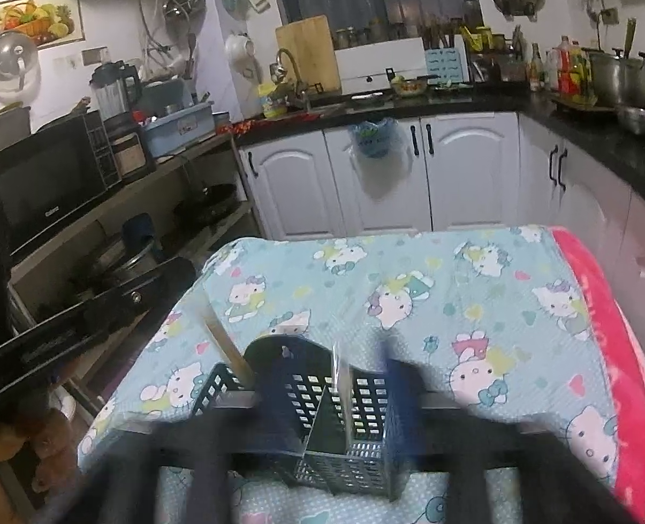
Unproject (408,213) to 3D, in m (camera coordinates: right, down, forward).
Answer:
(0.385, -0.219, 1.438)

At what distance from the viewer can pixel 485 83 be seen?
1.34 m

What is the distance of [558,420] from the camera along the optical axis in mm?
256

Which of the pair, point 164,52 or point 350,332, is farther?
point 164,52

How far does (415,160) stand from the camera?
1.28m

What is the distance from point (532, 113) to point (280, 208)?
3.930 feet

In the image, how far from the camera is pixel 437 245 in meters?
0.60

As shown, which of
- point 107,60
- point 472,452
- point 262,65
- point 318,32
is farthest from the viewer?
point 262,65

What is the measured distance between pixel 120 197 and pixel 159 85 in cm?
65.9

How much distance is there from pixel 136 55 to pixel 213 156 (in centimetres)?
70.0

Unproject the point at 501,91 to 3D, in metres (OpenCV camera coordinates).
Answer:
(0.849, -0.817, 1.251)

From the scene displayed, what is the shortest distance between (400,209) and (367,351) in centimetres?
110.5

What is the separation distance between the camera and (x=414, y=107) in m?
1.16

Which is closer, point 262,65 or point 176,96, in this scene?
point 176,96

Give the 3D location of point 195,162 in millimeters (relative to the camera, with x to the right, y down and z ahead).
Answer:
(-660, -510, 1560)

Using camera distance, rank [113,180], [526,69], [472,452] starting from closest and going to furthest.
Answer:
1. [472,452]
2. [113,180]
3. [526,69]

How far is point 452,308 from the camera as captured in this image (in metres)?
0.46

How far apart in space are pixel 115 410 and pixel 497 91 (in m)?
1.81

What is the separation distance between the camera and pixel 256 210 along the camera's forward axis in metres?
1.61

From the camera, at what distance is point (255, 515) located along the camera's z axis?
0.26 metres

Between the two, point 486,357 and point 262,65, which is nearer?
point 486,357

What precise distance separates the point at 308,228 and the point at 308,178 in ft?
0.89

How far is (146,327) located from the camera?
3.423ft
